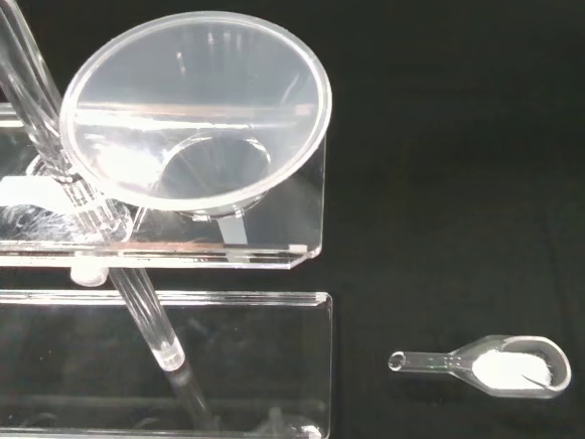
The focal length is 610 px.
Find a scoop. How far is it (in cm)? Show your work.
Location: (504, 366)
Opposite edges: (388, 362), (571, 368)
Size in the image = sqrt((571 - 388)^2 + (368 - 362)^2) = 183 px
Actual size: about 10.7 cm
Distance = focal length * actual size / size in the image = 610 * 10.7 / 183 = 35.7 cm
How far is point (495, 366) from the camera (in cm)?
37.3
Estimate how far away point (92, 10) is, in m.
0.624
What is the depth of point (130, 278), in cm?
30.2
